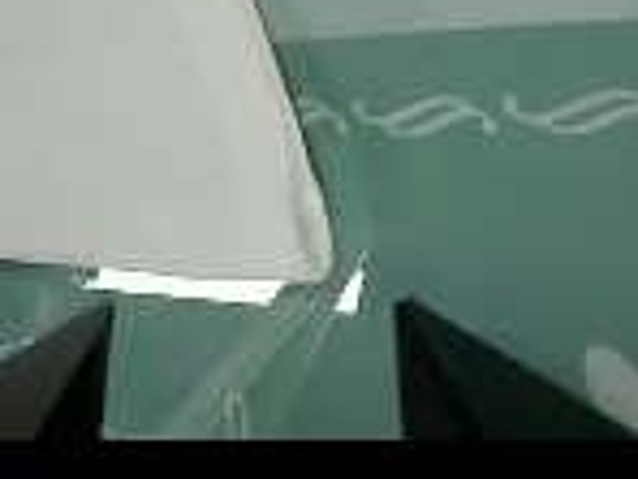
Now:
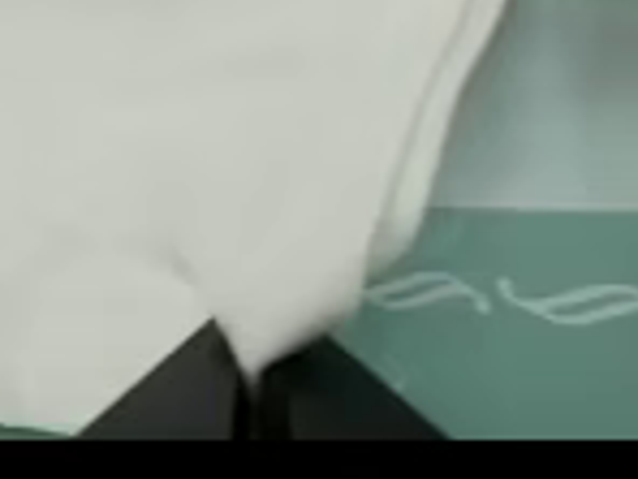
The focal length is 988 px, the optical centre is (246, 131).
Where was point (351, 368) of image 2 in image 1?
on the gripper
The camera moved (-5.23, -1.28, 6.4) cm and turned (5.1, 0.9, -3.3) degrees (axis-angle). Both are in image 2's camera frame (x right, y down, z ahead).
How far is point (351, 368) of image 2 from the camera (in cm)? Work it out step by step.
Same point in image 1: it moves with the camera, so can't triangulate
Estimated depth ≈ 15.8 cm
